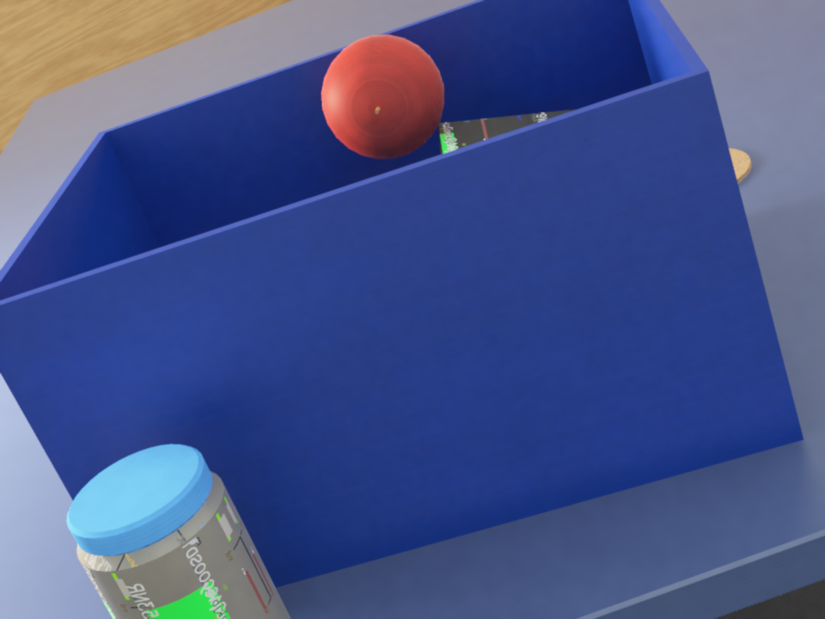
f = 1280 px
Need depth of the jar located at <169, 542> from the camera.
about 61.5 cm
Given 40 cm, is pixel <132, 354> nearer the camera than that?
no
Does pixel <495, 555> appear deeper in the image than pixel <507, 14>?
no
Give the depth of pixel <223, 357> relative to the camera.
about 68.7 cm
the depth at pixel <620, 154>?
about 63.3 cm
